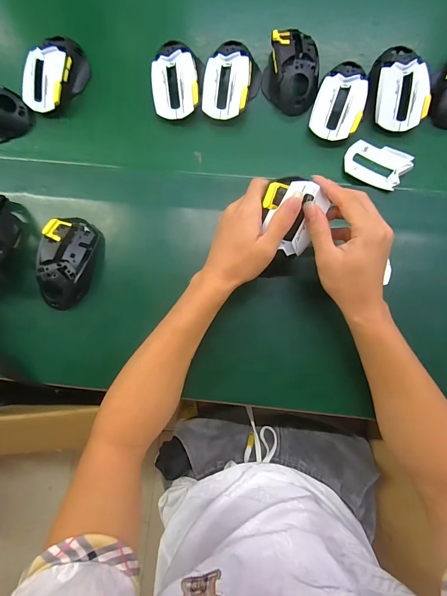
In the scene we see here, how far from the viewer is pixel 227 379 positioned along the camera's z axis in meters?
0.40

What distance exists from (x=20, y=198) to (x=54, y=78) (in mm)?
165

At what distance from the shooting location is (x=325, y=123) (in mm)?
400

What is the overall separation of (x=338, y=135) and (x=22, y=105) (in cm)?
43.3

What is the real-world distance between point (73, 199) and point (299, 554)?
517mm

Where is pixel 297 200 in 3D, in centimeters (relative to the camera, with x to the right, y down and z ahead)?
(7.5, -9.8, 30.6)

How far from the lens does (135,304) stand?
1.374 feet

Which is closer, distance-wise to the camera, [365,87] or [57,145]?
[365,87]

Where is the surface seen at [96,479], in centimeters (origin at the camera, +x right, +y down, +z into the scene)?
(-12.5, 17.7, 29.8)

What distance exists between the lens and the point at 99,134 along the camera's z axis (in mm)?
427

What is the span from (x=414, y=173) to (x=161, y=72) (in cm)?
36.8

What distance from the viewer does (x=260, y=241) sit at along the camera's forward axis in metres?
0.32

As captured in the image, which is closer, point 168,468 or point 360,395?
point 360,395

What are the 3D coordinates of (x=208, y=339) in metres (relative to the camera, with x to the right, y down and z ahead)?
(-0.019, 0.054, 0.397)

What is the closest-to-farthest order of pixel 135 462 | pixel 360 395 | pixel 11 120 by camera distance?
pixel 135 462, pixel 360 395, pixel 11 120

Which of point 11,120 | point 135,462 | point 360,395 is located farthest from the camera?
point 11,120

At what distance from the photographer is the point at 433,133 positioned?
415 millimetres

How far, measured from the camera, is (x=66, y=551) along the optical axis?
9.33 inches

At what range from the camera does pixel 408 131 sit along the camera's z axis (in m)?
0.41

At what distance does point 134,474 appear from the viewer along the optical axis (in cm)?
31.8

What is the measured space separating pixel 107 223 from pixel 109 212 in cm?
1.6

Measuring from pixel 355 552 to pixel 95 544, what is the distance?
12.20 inches

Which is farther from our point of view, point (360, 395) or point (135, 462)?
point (360, 395)
